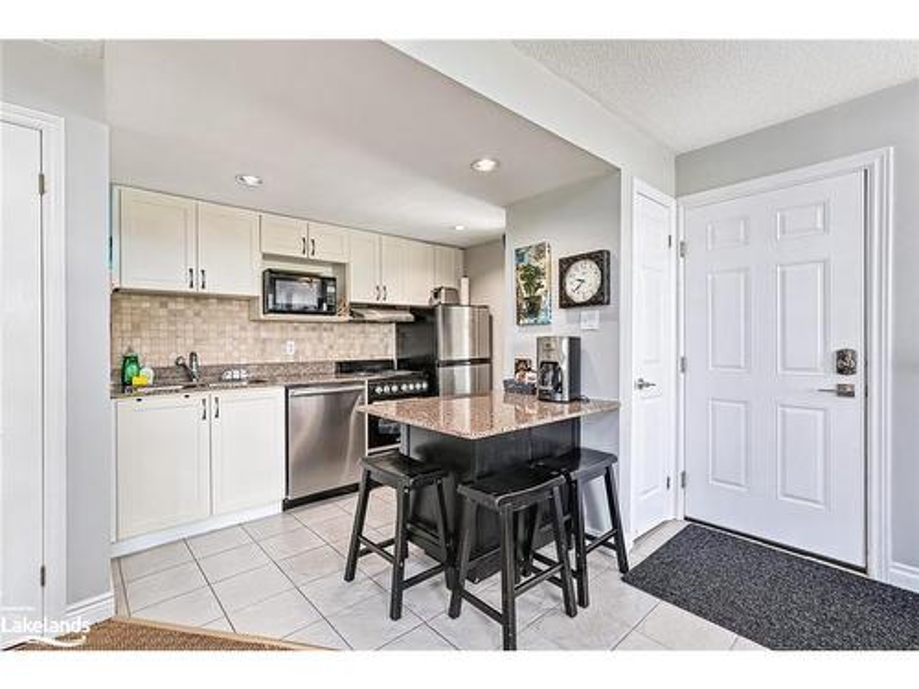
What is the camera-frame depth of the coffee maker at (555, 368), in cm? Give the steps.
Opposite edges: (558, 335), (558, 401)
Physical span parallel to the image plane ~ 37.5 cm
Span in the image = 401 - 335 = 66 px
Focal length ~ 420 px
Depth = focal length * physical span / span in the image = 420 * 37.5 / 66 = 238.6 cm
